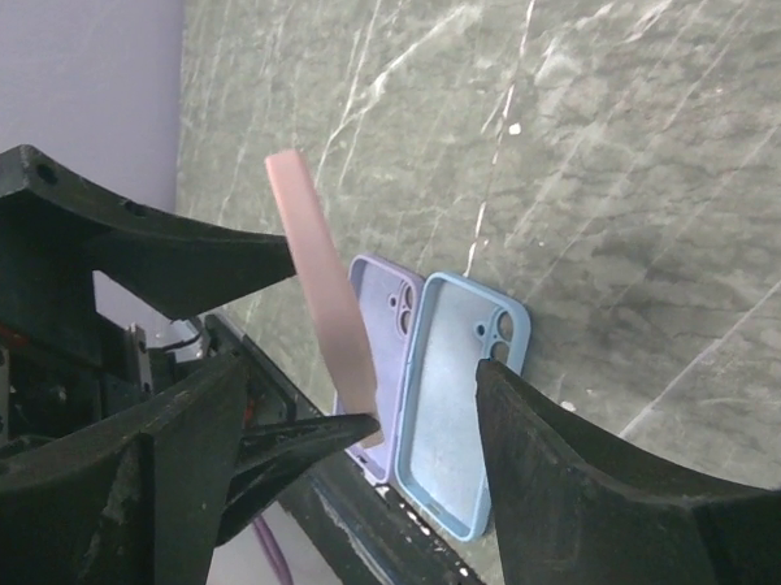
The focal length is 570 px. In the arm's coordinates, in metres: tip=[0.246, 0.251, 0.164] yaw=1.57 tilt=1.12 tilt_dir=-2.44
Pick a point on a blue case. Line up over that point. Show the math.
Blue case: at (461, 403)
Spot straight below the gripper: (657, 316)
Gap right in the image ≈ -0.112 m
Gap up in the image ≈ -0.065 m
Image right, in the arm's axes = (cos(yaw), sin(yaw)) = (cos(1.57), sin(1.57)) = (0.001, 1.000)
Image up, in the arm's axes = (-sin(yaw), cos(yaw)) = (-1.000, 0.001)
Move = gap right * image right + gap up * image up = -0.112 * (0.001, 1.000) + (-0.065) * (-1.000, 0.001) = (0.065, -0.112) m
New position = tip + move = (0.246, 0.251) + (0.065, -0.112) = (0.311, 0.139) m
Length of the move = sqrt(0.065^2 + (-0.112)^2) = 0.129 m
Lined up already (within 0.02 m)? 0.129 >= 0.02, so no
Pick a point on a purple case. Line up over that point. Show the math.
Purple case: at (378, 313)
Spot straight below the gripper: (657, 316)
Gap right in the image ≈ -0.192 m
Gap up in the image ≈ -0.020 m
Image right, in the arm's axes = (cos(yaw), sin(yaw)) = (cos(1.57), sin(1.57)) = (0.001, 1.000)
Image up, in the arm's axes = (-sin(yaw), cos(yaw)) = (-1.000, 0.001)
Move = gap right * image right + gap up * image up = -0.192 * (0.001, 1.000) + (-0.020) * (-1.000, 0.001) = (0.020, -0.192) m
New position = tip + move = (0.246, 0.251) + (0.020, -0.192) = (0.266, 0.059) m
Length of the move = sqrt(0.020^2 + (-0.192)^2) = 0.193 m
Lined up already (within 0.02 m)? 0.193 >= 0.02, so no
